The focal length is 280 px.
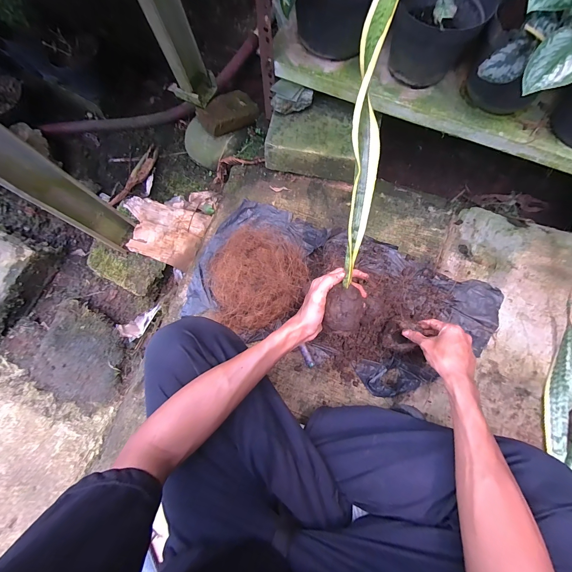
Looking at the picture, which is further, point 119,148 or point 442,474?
point 119,148

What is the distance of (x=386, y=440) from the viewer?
1.444 ft

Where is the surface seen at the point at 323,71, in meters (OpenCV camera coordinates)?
(0.083, -0.470, 0.616)

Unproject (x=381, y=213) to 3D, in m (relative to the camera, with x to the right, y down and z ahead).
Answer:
(0.237, -0.180, 0.696)

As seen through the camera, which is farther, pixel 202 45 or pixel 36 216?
pixel 202 45

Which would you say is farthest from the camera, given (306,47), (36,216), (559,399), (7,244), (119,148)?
(119,148)

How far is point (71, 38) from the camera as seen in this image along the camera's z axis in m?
0.765

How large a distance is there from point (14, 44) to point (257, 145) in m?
0.778

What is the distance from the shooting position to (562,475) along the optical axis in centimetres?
32.5

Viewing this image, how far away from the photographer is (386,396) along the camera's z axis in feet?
1.859

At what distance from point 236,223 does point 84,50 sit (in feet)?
2.205

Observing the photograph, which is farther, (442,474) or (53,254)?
(53,254)

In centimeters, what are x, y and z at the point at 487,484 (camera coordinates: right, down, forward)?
(22.8, 22.5, 31.9)

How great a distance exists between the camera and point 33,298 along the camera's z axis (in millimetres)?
731

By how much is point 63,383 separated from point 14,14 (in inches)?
38.62

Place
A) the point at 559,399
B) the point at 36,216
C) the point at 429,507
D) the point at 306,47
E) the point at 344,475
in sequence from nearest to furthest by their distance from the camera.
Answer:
1. the point at 429,507
2. the point at 344,475
3. the point at 559,399
4. the point at 306,47
5. the point at 36,216

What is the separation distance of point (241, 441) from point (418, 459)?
0.836 feet

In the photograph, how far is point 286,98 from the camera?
649 mm

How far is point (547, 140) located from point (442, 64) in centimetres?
25.9

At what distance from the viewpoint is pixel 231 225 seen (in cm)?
68.9

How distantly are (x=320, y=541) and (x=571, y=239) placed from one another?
32.70 inches

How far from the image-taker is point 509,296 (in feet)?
2.075

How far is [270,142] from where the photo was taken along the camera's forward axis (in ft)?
2.173
